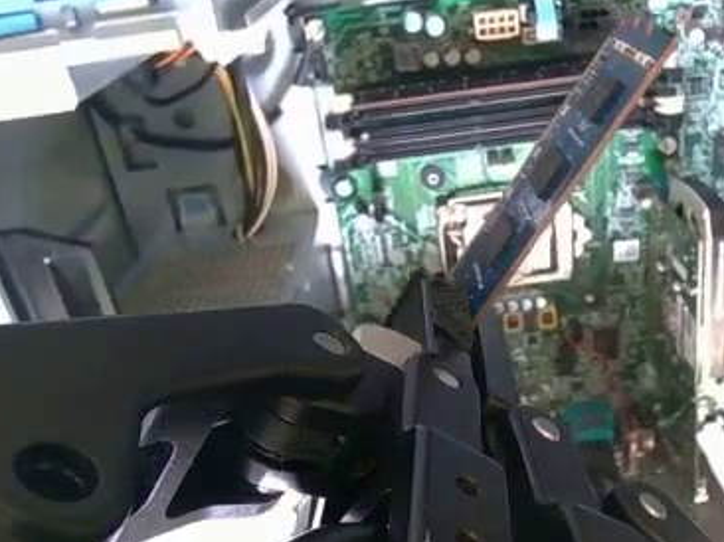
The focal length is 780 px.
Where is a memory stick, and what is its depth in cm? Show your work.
Pixel: (568, 155)
Opposite edges: (467, 288), (654, 25)
Size in pixels = √((654 - 467)² + (288 - 25)²) = 323 px
Physical size ≈ 5.8 cm
Depth = focal length · physical size / size in pixels = 780 · 5.8 / 323 = 14.0 cm
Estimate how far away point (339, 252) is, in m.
0.406
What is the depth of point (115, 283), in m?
0.355
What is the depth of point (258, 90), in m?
0.366
